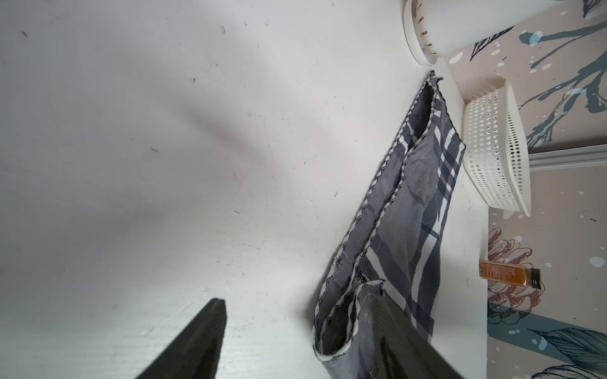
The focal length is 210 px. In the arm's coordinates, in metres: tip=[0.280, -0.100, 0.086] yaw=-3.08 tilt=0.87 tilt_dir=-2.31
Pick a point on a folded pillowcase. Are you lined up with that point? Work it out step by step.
Folded pillowcase: at (410, 213)
Where the gripper would land if lowered vertically: (231, 268)
Error right in the picture ~ 0.258 m
Error up in the picture ~ 0.032 m
Picture right, in the arm's axes = (cos(yaw), sin(yaw)) = (cos(-3.08), sin(-3.08)) = (-0.998, -0.062)
Picture up, in the arm's axes = (-sin(yaw), cos(yaw)) = (0.062, -0.998)
Move = error right * picture right + error up * picture up = 0.258 * (-0.998, -0.062) + 0.032 * (0.062, -0.998) = (-0.256, -0.048) m
Target = tip + move = (0.280, -0.100) + (-0.256, -0.048) = (0.024, -0.148) m
Length of the move = sqrt((-0.256)**2 + (-0.048)**2) = 0.260 m
Lined up (within 0.02 m)? 0.260 >= 0.02, so no
